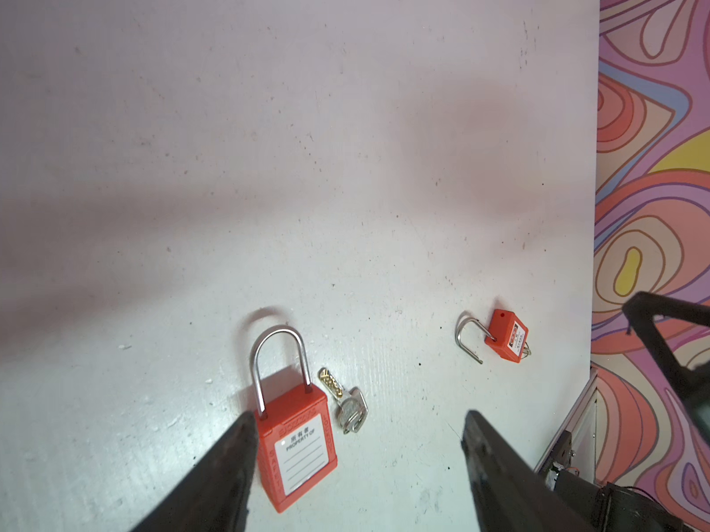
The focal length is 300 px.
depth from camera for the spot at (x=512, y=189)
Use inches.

Approximately 13.1 inches

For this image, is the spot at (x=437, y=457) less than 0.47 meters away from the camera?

Yes

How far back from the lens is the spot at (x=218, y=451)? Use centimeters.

Approximately 7.8 centimeters

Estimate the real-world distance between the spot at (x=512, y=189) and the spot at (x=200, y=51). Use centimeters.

Approximately 31.8 centimeters

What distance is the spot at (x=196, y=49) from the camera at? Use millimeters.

Approximately 131 millimeters

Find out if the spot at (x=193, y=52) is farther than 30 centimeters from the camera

No

